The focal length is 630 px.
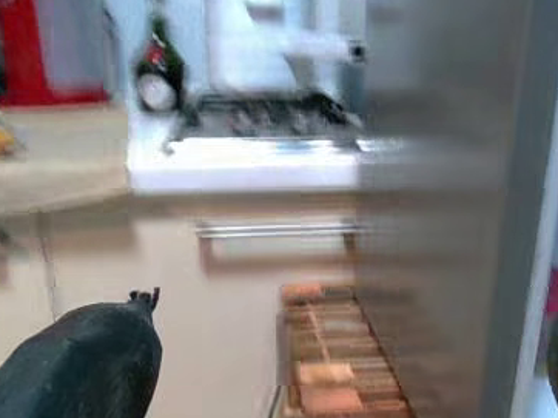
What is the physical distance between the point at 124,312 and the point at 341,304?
67.8cm

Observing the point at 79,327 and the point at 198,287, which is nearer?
the point at 79,327

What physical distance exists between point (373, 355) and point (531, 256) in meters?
0.31

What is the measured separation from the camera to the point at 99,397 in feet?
0.24

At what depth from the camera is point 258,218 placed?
775 mm

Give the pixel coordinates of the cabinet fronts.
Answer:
(208,355)

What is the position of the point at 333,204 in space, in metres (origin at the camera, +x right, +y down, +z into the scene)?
(0.068, -0.005, 0.776)

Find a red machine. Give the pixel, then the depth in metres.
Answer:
(23, 17), 0.989 metres

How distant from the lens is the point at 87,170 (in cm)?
72.3

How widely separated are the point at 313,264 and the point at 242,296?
100 millimetres

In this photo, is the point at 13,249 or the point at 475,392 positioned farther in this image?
the point at 13,249

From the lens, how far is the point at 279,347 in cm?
82.6

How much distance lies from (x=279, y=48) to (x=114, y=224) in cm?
40.2

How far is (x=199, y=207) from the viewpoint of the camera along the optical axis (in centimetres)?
76.7

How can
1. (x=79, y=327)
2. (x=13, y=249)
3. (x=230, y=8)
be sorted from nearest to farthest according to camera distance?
(x=79, y=327) < (x=13, y=249) < (x=230, y=8)

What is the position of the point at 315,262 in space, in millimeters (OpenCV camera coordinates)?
(47, 69, 796)

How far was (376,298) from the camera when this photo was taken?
0.64m

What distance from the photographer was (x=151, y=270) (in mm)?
785

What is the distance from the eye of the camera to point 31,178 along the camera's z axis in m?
0.72
